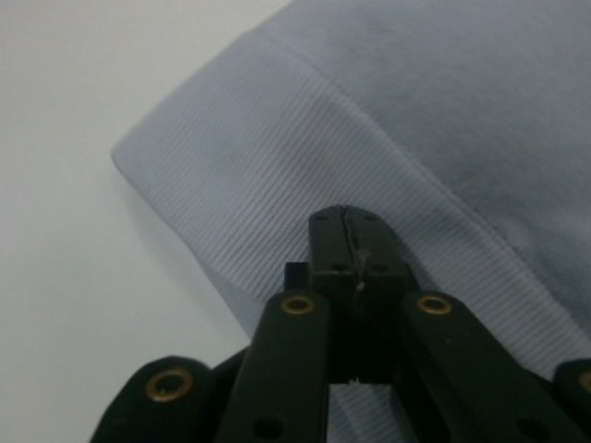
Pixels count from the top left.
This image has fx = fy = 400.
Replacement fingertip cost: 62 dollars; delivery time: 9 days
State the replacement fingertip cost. The replacement fingertip cost is 62 dollars.
What depth does the camera see the ribbed hem @ (281, 185) at, in centimeters? No need to be exact. Write numbers in words. Ten centimetres
Tell me the distance between the camera and the spot at (102, 154). Report lengths in centimeters. No need to be exact. Write numbers in words. Fifteen centimetres
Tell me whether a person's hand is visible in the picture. No, none is visible.
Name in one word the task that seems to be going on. Grasping
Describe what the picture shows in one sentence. A black gripper with brass-colored rings at its joints has its closed fingertips at the ribbed edge of a pale blue-gray fabric item lying on a plain white surface.
